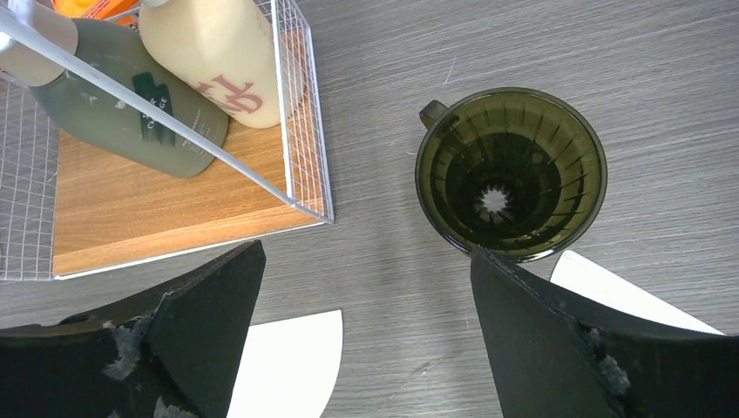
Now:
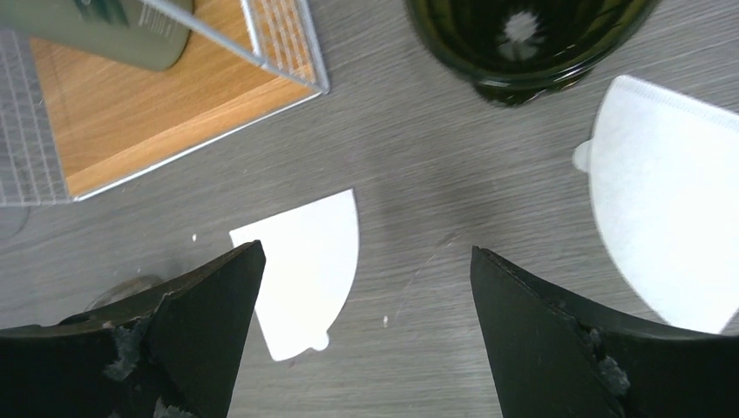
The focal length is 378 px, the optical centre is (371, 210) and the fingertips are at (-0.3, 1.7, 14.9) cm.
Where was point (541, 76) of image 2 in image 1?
[512, 255]
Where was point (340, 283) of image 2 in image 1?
[317, 397]
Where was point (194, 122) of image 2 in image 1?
[204, 227]
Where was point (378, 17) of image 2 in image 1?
[383, 170]
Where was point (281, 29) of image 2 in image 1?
[299, 166]
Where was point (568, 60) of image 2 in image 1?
[532, 246]
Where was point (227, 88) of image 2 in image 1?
[242, 203]
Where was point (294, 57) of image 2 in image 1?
[307, 190]
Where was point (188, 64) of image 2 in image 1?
[211, 176]
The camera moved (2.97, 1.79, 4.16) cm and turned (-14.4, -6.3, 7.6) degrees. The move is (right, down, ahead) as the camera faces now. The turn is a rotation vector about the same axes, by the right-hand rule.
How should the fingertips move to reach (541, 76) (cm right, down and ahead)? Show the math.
Same point in image 1: (512, 255)
Lens distortion: small
Corrected for the turn = (512, 255) rotated by (14.4, 6.3, -7.6) degrees = (562, 136)
Parallax in y = 136 - 76 = 60 px
Pixels from centre = 136 - 210 = -74 px
Depth = (focal length * move down - pixels from centre * move ahead) / parallax = (378 * 1.79 - (-74) * 4.16) / 60 = (676.62 - (-307.84)) / 60 = 984.46 / 60 = 16.4 cm
Right of the camera = (x - centre x) * depth / focal length = (541 - 371) * 16.4 / 378 = 7.4 cm
Down from the camera = (y - centre y) * depth / focal length = (76 - 210) * 16.4 / 378 = -5.8 cm
From the fingertips = (right, down, depth) - fingertips = (7.4, -5.8, 16.4) - (-0.3, 1.7, 14.9) = (7.7, -7.5, 1.5) cm
If I closed now, would that point be between the fingertips? no
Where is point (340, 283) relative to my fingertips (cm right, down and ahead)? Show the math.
Same point in image 1: (317, 397)
Lens distortion: small
Corrected for the turn = (317, 397) rotated by (14.4, 6.3, -7.6) degrees = (379, 291)
Parallax in x = 379 - 340 = 39 px
Pixels from centre = 379 - 371 = 8 px
Depth = (focal length * move right - pixels from centre * move ahead) / parallax = (378 * 2.97 - 8 * 4.16) / 39 = (1122.66 - 33.28) / 39 = 1089.38 / 39 = 27.9 cm
Right of the camera = (x - centre x) * depth / focal length = (340 - 371) * 27.9 / 378 = -2.3 cm
Down from the camera = (y - centre y) * depth / focal length = (283 - 210) * 27.9 / 378 = 5.4 cm
From the fingertips = (right, down, depth) - fingertips = (-2.3, 5.4, 27.9) - (-0.3, 1.7, 14.9) = (-2.0, 3.7, 13.0) cm
If I closed now, would that point be between the fingertips? no
